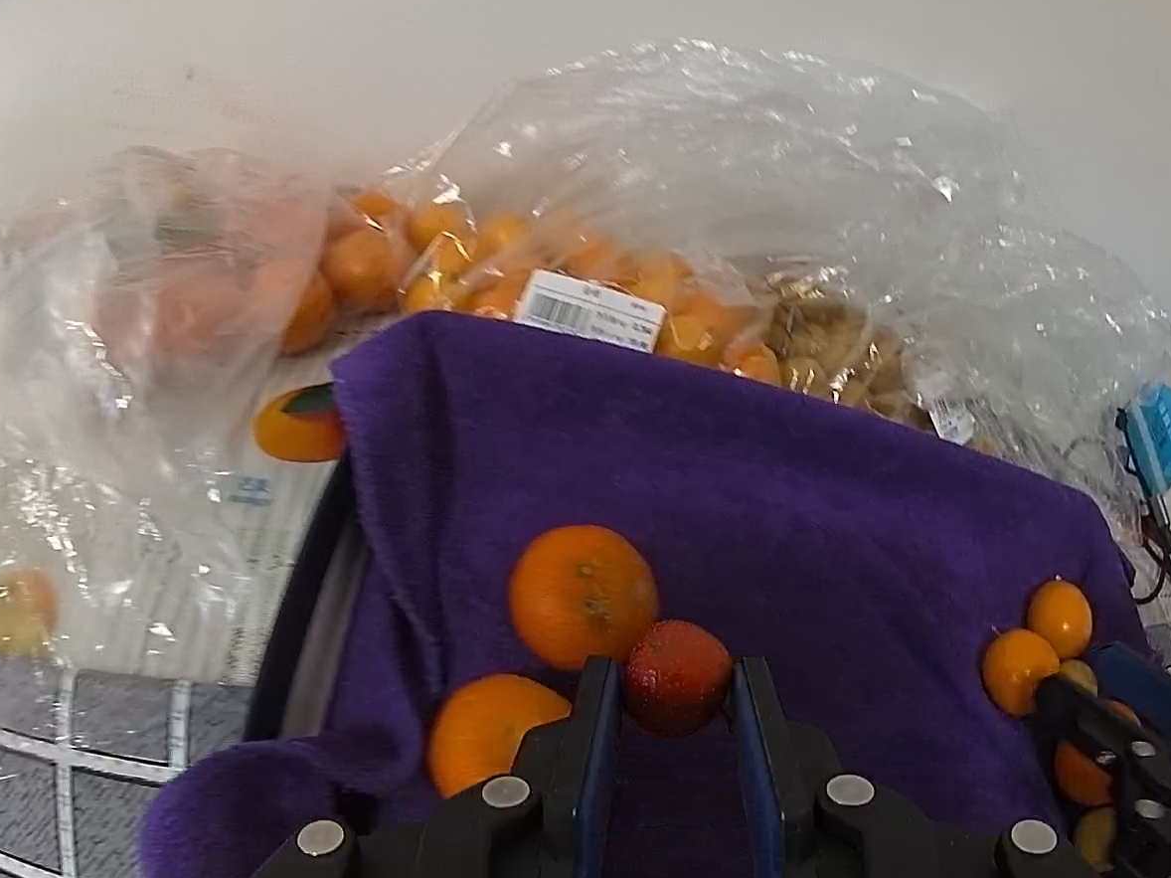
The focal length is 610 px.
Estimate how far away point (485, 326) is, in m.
0.197
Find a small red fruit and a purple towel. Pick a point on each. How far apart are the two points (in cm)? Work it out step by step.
Small red fruit: pixel (675, 679), depth ≈ 11.1 cm
Purple towel: pixel (852, 549), depth ≈ 22.9 cm
Offset across the image ≈ 7.1 cm
Depth offset = 22.9 - 11.1 = 11.8 cm
Total distance = √(offset across the image² + depth offset²) = √(7.1² + 11.8²) = 13.8 cm
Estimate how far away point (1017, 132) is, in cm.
26.7
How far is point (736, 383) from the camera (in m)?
0.218
